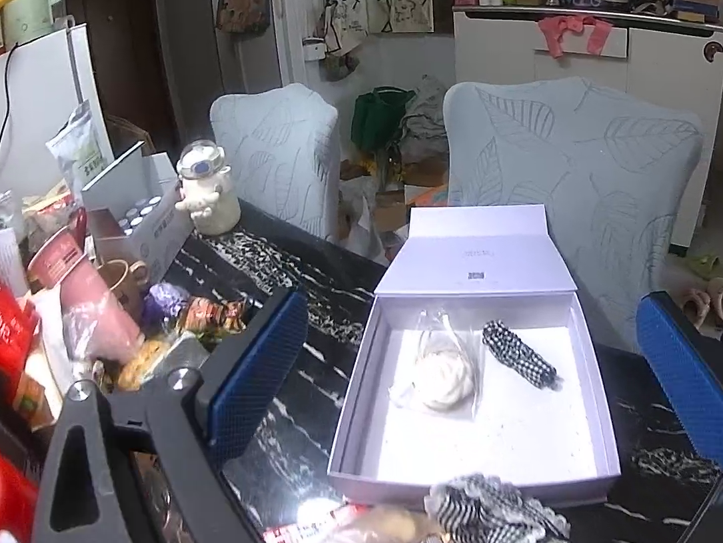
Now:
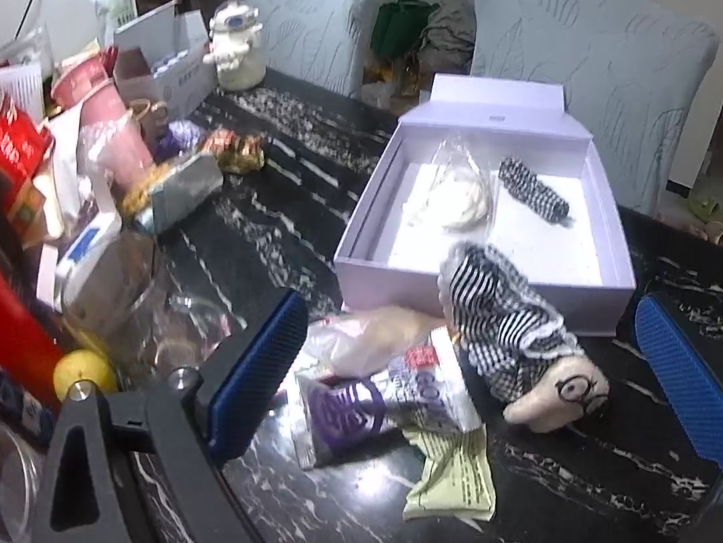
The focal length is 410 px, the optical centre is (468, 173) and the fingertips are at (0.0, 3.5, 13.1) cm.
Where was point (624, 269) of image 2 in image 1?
[611, 449]
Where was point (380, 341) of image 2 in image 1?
out of view
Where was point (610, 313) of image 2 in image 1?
[599, 490]
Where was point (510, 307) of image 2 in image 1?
[494, 524]
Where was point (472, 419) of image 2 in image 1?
out of view
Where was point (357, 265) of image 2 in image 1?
[349, 478]
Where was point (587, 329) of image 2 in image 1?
[578, 500]
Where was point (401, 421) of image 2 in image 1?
out of view
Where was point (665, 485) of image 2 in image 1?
out of view
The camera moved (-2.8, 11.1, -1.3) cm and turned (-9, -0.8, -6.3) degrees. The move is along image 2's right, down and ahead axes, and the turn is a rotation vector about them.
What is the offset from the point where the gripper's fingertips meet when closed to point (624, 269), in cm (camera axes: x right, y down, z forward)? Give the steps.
In image 1: (611, 449)
Lens distortion: too large to triangulate
Estimated depth ≈ 29.8 cm
Right of the camera ≈ 12.2 cm
Down from the camera ≈ 7.5 cm
Offset = (right, down, depth) - fingertips = (12.2, 7.5, 29.8) - (0.0, 3.5, 13.1) = (12.2, 4.0, 16.7) cm
Would the fingertips close on that exact spot? no
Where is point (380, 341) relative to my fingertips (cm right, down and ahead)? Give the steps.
In image 1: out of view, so can't triangulate
Estimated depth ≈ 23.4 cm
Right of the camera ≈ -5.4 cm
Down from the camera ≈ 10.3 cm
Offset = (right, down, depth) - fingertips = (-5.4, 10.3, 23.4) - (0.0, 3.5, 13.1) = (-5.4, 6.8, 10.3) cm
Would the fingertips close on that exact spot? no
